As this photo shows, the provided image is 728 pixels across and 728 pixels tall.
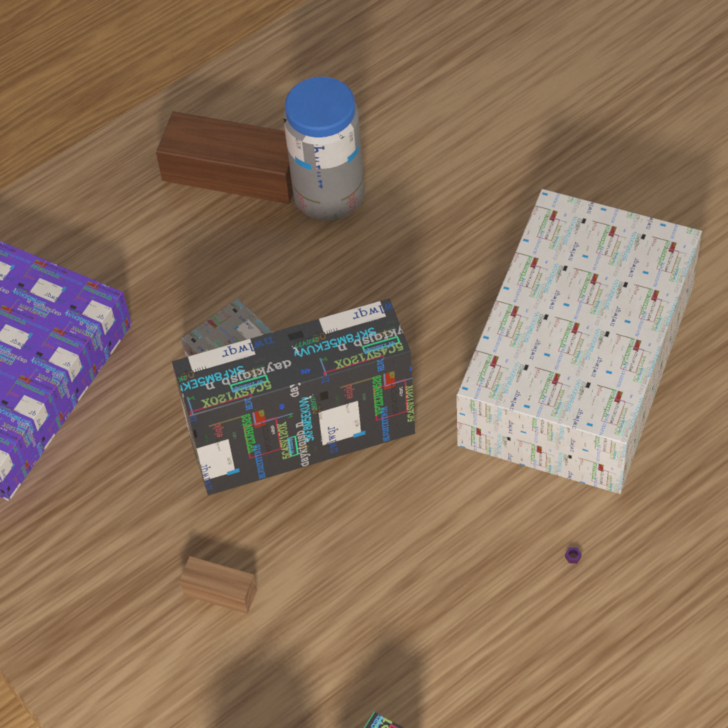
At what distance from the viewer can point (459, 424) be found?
180.7 centimetres

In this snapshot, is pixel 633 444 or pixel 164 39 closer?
pixel 633 444

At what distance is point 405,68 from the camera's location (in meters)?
2.099

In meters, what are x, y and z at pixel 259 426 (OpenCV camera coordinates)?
(-0.093, 0.056, 1.754)

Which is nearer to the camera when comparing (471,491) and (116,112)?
(471,491)

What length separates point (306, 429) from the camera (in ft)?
5.851

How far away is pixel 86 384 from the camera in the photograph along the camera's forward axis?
1.890 metres

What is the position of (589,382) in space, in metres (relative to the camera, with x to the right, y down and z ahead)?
(0.202, 0.017, 1.764)

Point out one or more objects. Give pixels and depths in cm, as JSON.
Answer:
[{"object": "jar", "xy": [324, 148], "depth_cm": 189.0}, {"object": "box", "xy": [298, 396], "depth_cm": 173.4}]

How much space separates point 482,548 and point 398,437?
139 millimetres

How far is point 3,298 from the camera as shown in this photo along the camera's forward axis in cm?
188.9

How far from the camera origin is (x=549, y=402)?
69.07 inches

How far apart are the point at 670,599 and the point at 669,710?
10.5 cm

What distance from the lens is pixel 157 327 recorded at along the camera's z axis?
1.931 metres

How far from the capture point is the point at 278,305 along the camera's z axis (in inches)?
76.31

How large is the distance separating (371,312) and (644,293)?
259mm

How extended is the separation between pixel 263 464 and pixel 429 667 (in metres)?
0.246
